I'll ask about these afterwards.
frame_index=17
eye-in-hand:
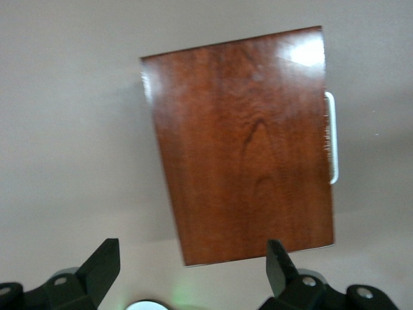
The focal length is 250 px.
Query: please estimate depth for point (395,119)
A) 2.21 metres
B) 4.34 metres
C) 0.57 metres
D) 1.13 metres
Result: C) 0.57 metres
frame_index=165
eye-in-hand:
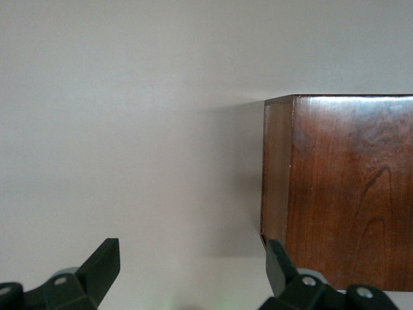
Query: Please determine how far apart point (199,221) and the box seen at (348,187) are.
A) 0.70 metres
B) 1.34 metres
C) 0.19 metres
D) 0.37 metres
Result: D) 0.37 metres
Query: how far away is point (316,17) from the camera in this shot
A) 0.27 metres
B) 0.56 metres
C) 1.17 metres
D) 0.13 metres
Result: B) 0.56 metres
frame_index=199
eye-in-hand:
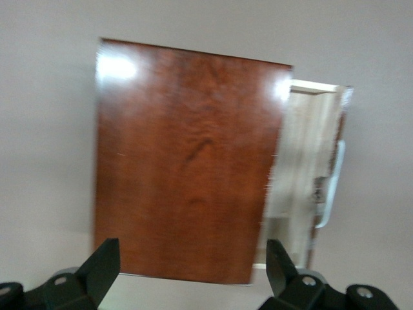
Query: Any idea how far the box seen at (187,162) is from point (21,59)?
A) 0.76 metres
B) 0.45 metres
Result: B) 0.45 metres
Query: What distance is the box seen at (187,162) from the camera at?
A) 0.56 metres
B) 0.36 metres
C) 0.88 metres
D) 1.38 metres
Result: B) 0.36 metres
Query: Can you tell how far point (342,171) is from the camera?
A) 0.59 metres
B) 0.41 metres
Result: A) 0.59 metres
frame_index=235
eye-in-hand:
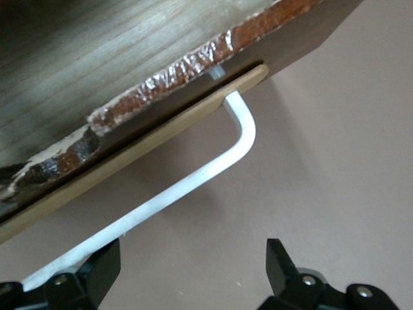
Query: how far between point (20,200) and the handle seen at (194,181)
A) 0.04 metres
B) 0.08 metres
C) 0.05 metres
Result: B) 0.08 metres
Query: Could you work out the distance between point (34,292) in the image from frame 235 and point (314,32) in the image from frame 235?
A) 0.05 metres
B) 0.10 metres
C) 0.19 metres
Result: C) 0.19 metres
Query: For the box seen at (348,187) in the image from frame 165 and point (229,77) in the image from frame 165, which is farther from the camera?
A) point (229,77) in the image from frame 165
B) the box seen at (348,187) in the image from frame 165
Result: A) point (229,77) in the image from frame 165
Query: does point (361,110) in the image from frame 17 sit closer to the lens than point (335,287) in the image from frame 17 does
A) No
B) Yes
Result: B) Yes
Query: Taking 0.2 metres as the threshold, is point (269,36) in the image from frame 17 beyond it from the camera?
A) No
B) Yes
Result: B) Yes
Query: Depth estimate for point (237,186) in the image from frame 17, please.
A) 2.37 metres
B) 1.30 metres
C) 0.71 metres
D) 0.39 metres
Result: D) 0.39 metres
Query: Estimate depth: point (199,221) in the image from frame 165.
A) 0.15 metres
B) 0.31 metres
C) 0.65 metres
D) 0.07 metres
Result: C) 0.65 metres
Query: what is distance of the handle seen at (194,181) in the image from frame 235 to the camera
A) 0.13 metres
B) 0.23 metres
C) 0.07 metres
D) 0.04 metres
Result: A) 0.13 metres
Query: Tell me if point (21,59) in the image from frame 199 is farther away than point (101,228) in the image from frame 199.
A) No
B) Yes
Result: B) Yes
